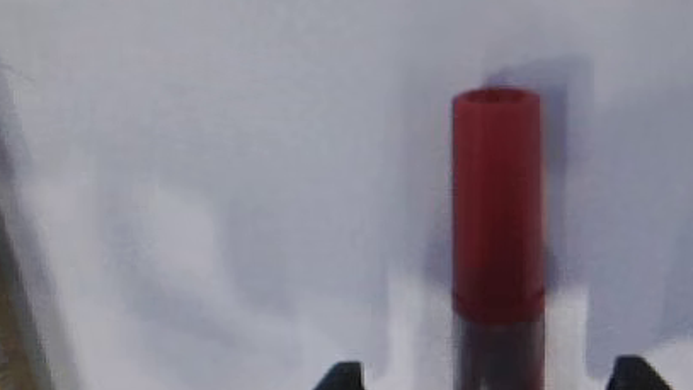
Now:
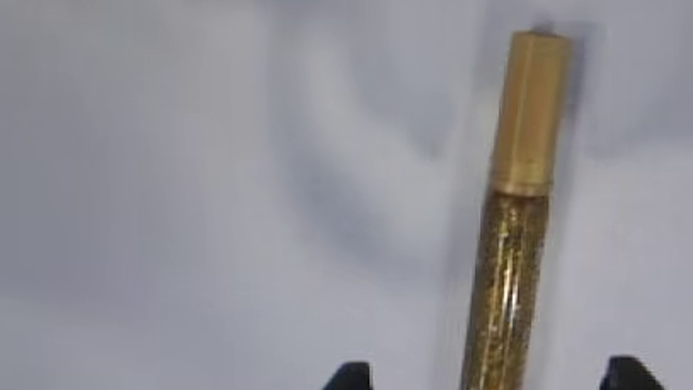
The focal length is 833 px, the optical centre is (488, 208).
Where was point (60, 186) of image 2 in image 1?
out of view
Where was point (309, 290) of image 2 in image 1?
out of view
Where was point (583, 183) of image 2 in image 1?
[49, 238]
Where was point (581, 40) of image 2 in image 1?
out of view
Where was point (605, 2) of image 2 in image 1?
out of view
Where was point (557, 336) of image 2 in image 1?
out of view
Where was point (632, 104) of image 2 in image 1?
[65, 120]
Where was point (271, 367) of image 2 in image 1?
out of view
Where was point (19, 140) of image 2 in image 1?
out of view
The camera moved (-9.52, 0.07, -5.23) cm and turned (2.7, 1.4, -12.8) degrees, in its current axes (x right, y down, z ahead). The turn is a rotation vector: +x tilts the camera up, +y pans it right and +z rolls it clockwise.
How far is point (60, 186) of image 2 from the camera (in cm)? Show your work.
Same point in image 1: out of view, so can't triangulate
Estimated depth ≈ 20.4 cm
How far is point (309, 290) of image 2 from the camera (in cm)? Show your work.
Same point in image 1: out of view, so can't triangulate
Estimated depth ≈ 20.3 cm
